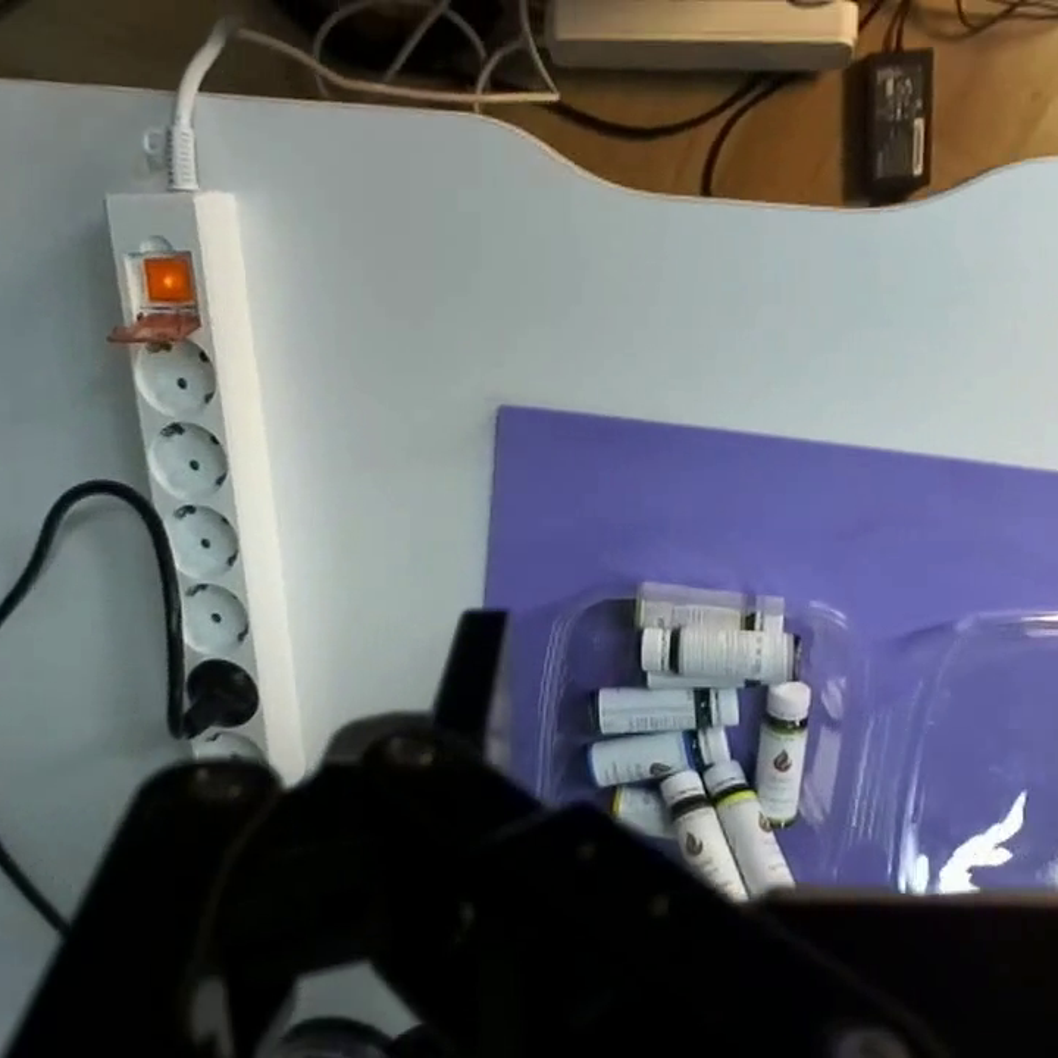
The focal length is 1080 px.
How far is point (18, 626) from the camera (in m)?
0.613
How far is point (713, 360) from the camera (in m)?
0.530
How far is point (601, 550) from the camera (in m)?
0.564
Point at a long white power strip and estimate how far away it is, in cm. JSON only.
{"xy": [193, 485], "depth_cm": 54.5}
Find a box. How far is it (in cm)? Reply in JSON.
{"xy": [857, 719], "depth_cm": 57.6}
